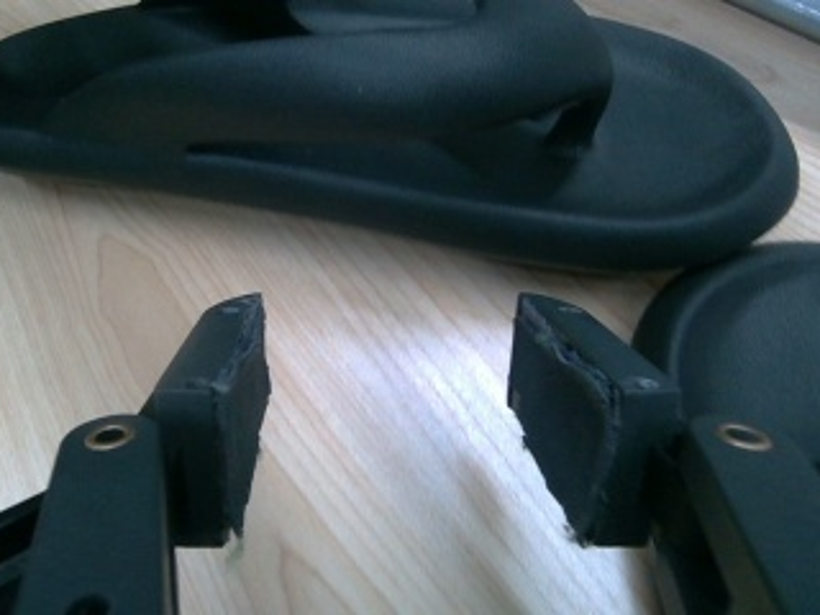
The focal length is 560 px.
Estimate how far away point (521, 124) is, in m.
0.17
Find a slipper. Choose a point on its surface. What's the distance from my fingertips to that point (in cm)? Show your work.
Where the fingertips would meet: pixel (388, 339), depth: about 11.2 cm
Slipper: pixel (306, 96), depth: about 14.6 cm
Ahead = object depth - fingertip depth = 14.6 - 11.2 = 3.4 cm
Right of the fingertips: about -1.9 cm
Down from the fingertips: about -6.2 cm
Distance = sqrt(ahead^2 + right^2 + down^2) = sqrt(3.4^2 + (-1.9)^2 + (-6.2)^2) = 7.3 cm
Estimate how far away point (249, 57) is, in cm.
14.9
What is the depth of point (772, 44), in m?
0.20
